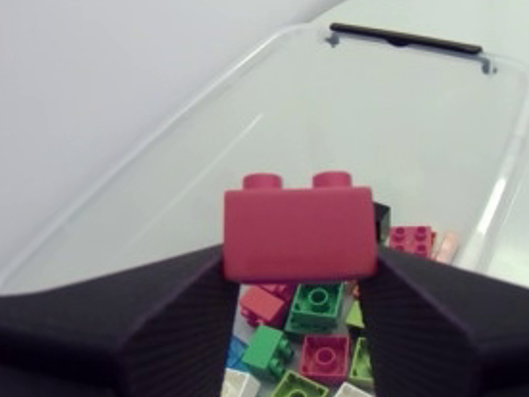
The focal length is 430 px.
Q: Looking at the picture, what's the actual width of the red brick?
A: 0.7 inches
Q: Quick one: depth of the container?
A: 12.1 inches
Q: Along whichever side is longest, how long is the red brick?
A: 1.2 inches
Q: If I'm looking through this camera, how far away is the red brick?
A: 3.3 inches
